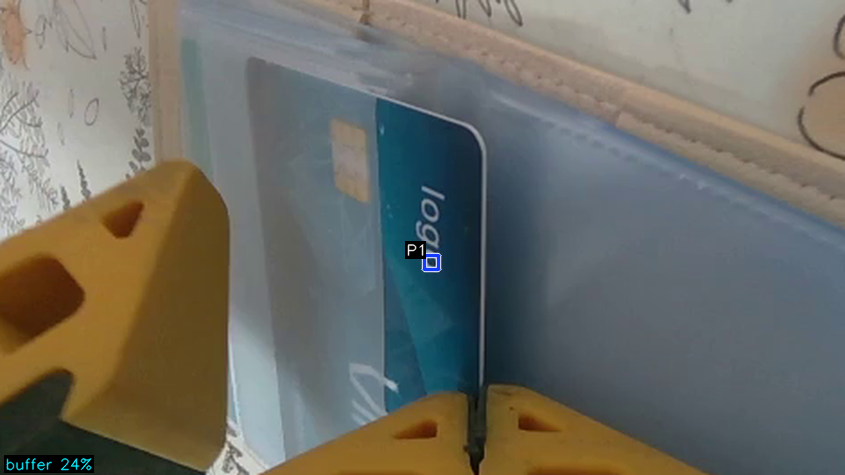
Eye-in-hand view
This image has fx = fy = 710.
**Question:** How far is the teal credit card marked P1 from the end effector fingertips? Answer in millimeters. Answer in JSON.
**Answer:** {"answer_mm": 23}

